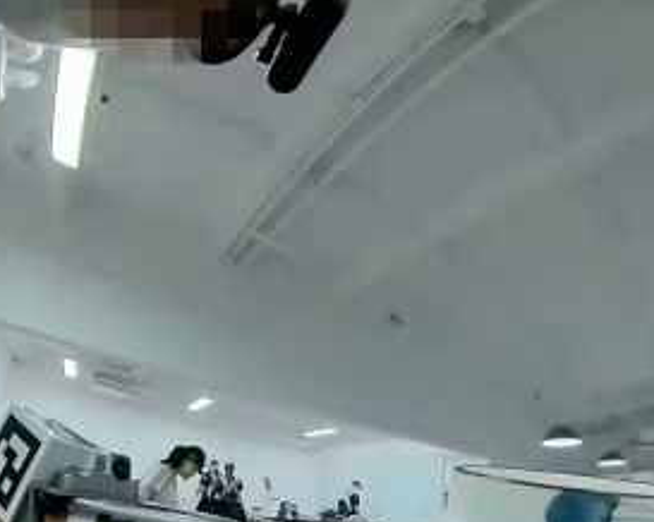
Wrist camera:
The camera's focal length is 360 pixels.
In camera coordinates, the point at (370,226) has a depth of 3.42 m.
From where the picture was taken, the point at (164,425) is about 6.14 m away.
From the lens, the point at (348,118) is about 2.31 m away.
